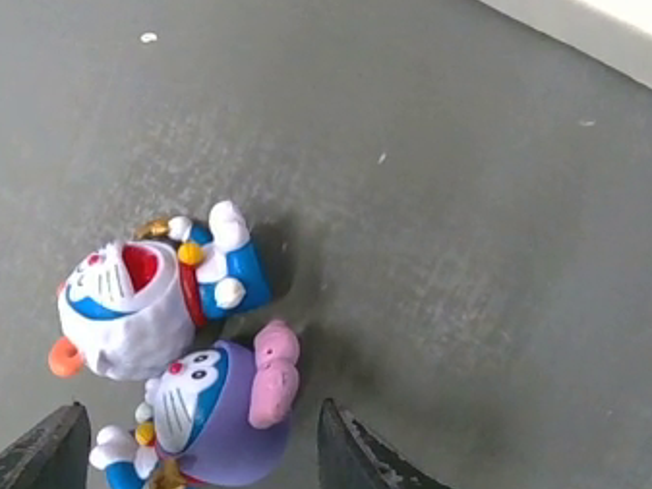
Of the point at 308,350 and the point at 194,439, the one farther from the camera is the point at 308,350.
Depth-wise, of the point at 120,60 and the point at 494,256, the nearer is the point at 494,256.
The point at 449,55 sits 16.1 cm from the camera.
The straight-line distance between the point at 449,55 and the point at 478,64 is 0.6 cm.
